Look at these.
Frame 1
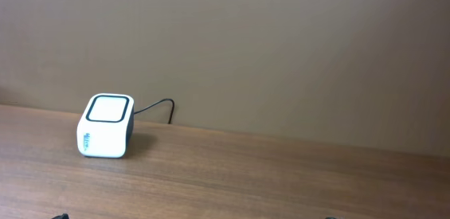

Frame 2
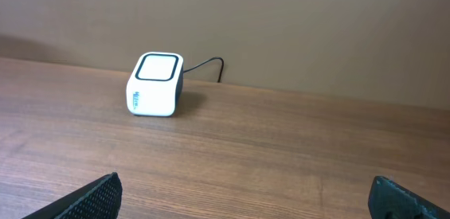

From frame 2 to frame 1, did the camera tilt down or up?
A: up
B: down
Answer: A: up
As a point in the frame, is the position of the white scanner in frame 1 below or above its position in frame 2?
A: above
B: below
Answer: B: below
